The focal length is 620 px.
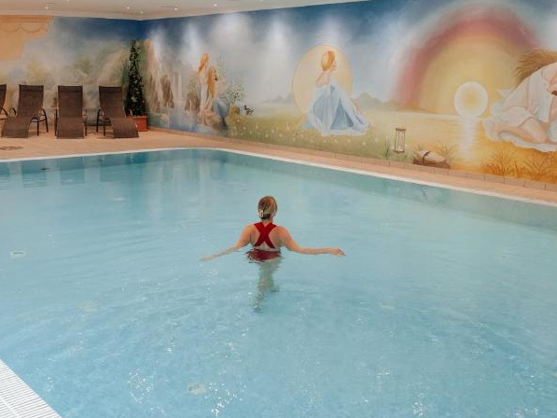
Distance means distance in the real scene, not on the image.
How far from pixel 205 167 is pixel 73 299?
25.2 feet

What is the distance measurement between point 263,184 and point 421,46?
4.30 meters

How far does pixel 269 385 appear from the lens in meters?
4.44

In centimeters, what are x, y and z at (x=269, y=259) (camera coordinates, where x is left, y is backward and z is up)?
(11, -683, -56)

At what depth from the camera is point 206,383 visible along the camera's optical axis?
4.40 metres

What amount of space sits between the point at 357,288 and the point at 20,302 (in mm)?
3341

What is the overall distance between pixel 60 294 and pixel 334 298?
2.70m

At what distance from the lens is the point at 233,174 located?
493 inches

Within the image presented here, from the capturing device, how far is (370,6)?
43.3 ft

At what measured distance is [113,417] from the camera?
12.8 feet

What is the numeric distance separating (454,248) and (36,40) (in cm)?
1476

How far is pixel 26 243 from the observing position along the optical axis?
7426 millimetres

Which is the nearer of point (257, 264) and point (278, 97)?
point (257, 264)

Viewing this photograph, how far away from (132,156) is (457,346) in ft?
34.3

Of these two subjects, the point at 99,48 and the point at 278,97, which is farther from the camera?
the point at 99,48

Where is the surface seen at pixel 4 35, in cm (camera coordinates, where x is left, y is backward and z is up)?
(811, -1762, 512)

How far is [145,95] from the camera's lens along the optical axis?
1985 cm

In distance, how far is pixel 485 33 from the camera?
11.4m

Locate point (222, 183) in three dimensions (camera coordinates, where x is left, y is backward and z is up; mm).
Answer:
(1058, -11540, 485)

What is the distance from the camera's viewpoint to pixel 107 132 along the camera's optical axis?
18069 millimetres

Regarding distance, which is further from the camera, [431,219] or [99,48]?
[99,48]

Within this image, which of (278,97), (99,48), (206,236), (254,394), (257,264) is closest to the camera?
(254,394)

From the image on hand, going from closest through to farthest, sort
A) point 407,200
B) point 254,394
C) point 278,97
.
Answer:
point 254,394
point 407,200
point 278,97
